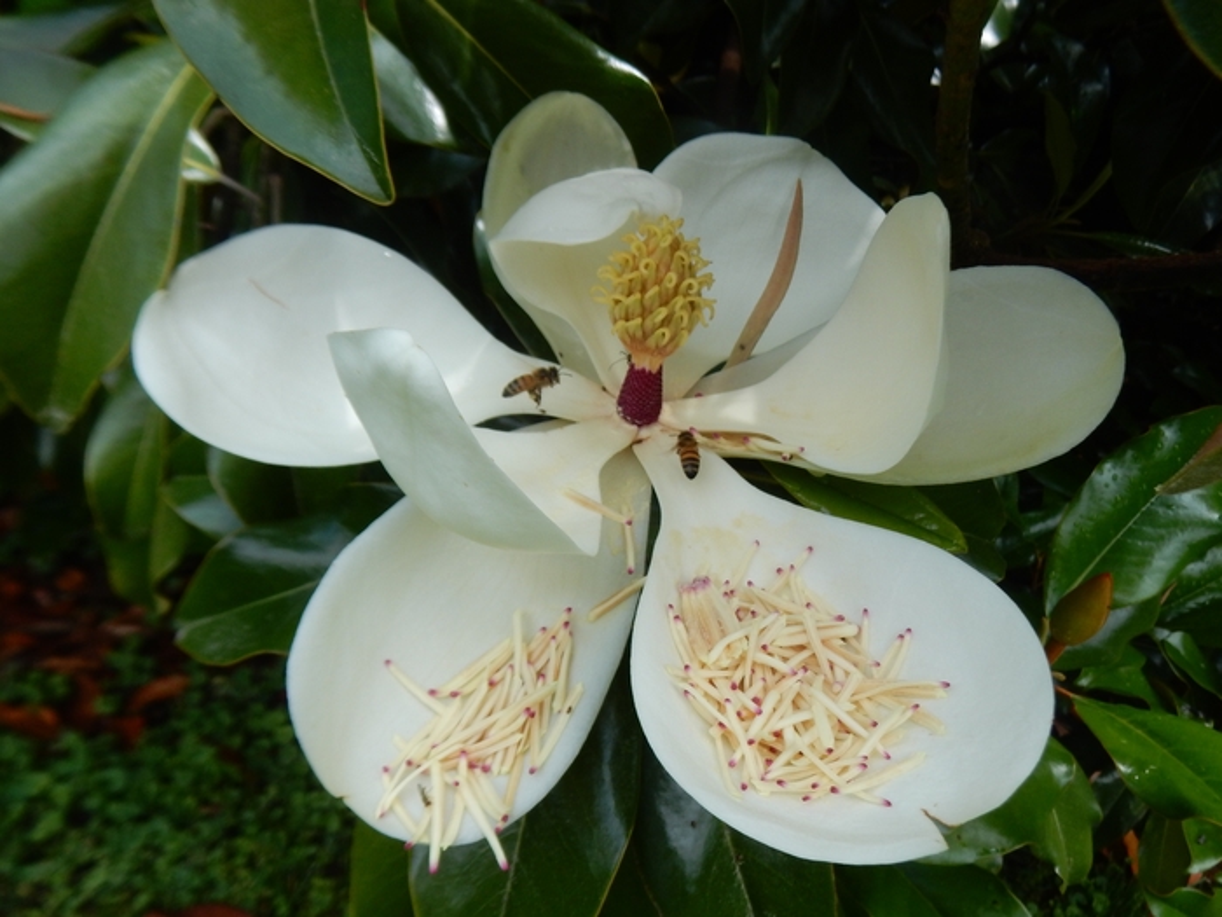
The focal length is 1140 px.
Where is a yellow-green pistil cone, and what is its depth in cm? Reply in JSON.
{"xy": [653, 308], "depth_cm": 27.5}
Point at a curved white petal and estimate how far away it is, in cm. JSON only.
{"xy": [894, 605], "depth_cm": 25.0}
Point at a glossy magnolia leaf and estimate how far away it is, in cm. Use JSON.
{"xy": [266, 580], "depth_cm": 32.4}
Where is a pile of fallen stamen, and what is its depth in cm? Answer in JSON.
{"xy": [793, 687], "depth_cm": 24.0}
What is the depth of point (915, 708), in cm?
23.9
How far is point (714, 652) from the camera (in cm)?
24.4
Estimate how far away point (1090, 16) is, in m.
0.38
